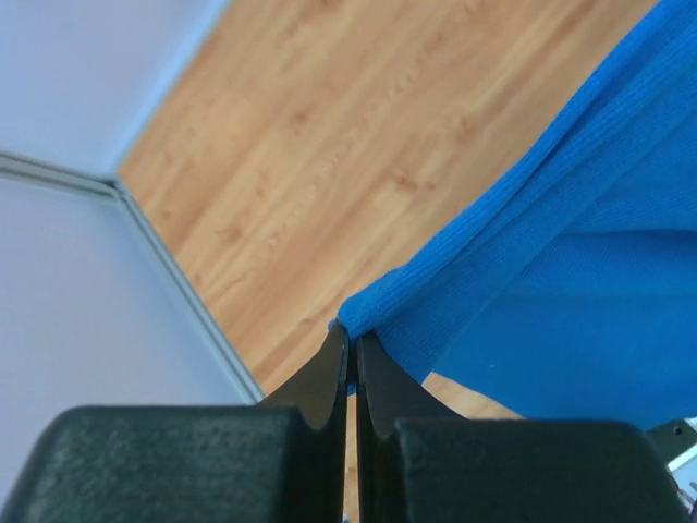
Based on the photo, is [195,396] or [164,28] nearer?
[195,396]

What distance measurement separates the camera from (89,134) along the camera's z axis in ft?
2.235

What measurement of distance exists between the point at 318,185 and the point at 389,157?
10.0 centimetres

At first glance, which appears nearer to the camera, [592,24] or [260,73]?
[592,24]

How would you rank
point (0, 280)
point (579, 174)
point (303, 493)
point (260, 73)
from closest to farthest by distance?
point (303, 493) → point (579, 174) → point (0, 280) → point (260, 73)

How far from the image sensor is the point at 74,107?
637 mm

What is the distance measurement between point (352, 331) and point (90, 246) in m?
0.642

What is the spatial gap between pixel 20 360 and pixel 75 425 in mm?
520

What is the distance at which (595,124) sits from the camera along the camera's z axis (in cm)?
11.6

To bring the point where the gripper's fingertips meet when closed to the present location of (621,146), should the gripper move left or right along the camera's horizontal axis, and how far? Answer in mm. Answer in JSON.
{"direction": "right", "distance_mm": 83}

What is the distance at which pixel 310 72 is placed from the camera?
0.565 m

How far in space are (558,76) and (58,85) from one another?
0.659 metres

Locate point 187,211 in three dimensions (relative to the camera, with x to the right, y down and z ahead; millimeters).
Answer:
(-255, -80, 644)

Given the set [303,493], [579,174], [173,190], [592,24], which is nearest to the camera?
[303,493]

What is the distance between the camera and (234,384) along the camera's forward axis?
59.5cm

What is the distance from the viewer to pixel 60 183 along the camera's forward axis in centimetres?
68.2

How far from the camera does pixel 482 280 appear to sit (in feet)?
0.444

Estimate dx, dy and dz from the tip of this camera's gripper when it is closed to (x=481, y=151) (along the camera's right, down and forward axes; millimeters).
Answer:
(138, -143, 312)

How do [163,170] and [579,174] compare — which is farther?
[163,170]

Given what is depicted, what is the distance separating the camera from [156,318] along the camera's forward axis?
60.8 cm

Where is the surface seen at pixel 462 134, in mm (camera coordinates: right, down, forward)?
(118, -145, 471)

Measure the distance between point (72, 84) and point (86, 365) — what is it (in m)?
0.415

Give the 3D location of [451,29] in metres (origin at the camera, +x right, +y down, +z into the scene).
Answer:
(0.110, -0.270, 0.486)

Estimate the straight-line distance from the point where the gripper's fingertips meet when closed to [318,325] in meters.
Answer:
0.389

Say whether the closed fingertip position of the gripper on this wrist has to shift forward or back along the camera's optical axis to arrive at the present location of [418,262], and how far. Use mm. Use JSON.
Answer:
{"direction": "back", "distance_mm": 20}

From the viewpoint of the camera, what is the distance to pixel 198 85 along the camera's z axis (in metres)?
0.654

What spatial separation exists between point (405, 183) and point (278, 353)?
270 millimetres
